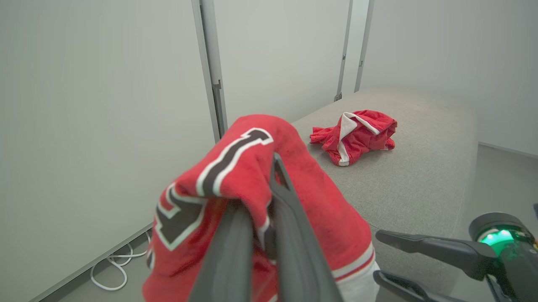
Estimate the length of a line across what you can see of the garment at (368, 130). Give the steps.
Real span ≈ 17.4 cm
Edge pixels: (322, 148), (395, 120)
Span in the image = √((395 − 322)² + (148 − 120)²) = 78 px
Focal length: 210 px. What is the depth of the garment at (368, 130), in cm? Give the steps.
Distance = focal length × real span / span in the image = 210 × 17.4 / 78 = 46.8 cm
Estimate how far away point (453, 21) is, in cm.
101.4
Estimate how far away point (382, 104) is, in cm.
86.6
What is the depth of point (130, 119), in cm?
57.9
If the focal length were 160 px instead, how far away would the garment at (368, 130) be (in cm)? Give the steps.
Distance = focal length × real span / span in the image = 160 × 17.4 / 78 = 35.7 cm
